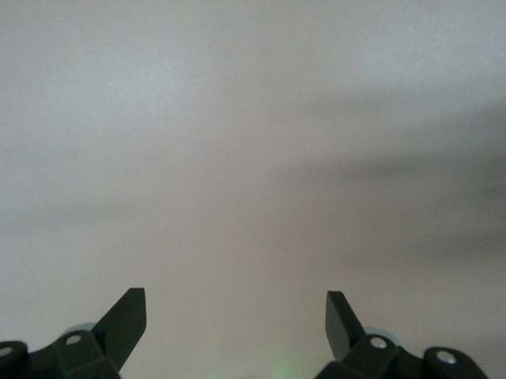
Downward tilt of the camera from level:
73°
